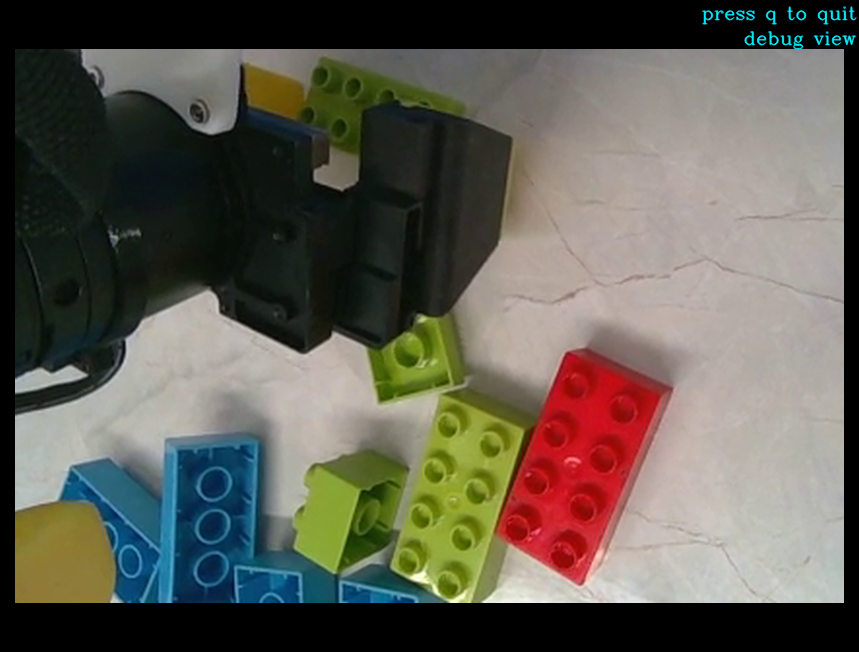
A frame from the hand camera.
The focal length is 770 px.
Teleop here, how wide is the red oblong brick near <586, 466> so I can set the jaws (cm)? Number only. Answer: 3.3
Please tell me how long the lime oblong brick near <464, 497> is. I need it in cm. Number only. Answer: 6.5
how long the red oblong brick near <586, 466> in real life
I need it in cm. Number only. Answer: 6.5
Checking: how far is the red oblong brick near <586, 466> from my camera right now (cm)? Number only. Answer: 22.9
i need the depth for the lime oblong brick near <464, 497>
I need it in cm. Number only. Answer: 24.4
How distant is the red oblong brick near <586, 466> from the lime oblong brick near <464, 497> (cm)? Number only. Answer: 4.2
